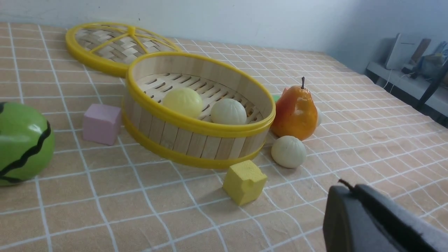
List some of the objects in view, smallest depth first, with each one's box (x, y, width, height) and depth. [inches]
green watermelon: [0, 102, 55, 84]; 10.7 in
yellow cube: [223, 160, 44, 45]; 14.0 in
purple cube: [83, 104, 38, 41]; 14.5 in
bamboo steamer basket: [122, 52, 153, 117]; 15.1 in
pale yellow ball: [162, 88, 41, 30]; 16.3 in
white ball: [210, 98, 37, 27]; 17.0 in
white ball: [271, 136, 36, 32]; 17.6 in
yellow woven lid: [66, 22, 116, 56]; 22.1 in

